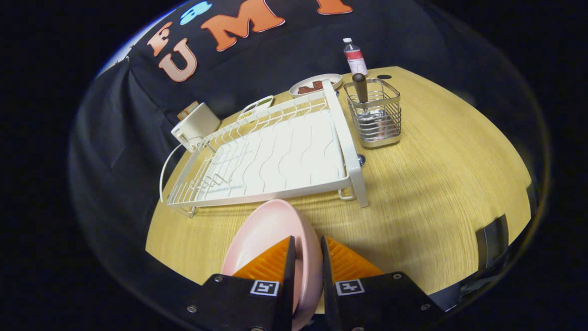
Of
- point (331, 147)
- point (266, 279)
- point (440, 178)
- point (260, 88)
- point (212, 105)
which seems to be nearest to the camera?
point (266, 279)

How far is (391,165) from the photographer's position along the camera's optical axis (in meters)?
0.207

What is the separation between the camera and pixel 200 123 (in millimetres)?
558

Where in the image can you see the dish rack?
[276,157]

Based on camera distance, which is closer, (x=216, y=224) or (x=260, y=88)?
(x=216, y=224)

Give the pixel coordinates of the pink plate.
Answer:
(274,236)

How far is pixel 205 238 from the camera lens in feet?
0.915

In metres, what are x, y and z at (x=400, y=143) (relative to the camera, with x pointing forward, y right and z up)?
(0.222, 0.168, 0.043)

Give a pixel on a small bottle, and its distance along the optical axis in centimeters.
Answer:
[355, 57], 39.6 centimeters

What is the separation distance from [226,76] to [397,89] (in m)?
0.710

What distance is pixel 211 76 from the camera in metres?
0.620

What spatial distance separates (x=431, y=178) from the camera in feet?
0.538

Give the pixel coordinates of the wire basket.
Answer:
[377,115]

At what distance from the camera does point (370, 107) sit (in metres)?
0.182

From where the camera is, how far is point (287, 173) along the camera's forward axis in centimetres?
28.6

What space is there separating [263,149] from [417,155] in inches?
11.93

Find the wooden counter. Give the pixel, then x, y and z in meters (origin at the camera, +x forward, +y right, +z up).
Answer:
(432, 195), at (0.150, 0.174, -0.042)

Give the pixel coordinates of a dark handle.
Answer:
(360, 87)

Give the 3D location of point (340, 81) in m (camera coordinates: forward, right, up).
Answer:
(0.438, 0.139, 0.301)

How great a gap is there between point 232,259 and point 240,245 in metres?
0.029

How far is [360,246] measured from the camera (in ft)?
0.526

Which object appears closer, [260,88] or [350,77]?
[350,77]

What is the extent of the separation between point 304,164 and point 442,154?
0.230m
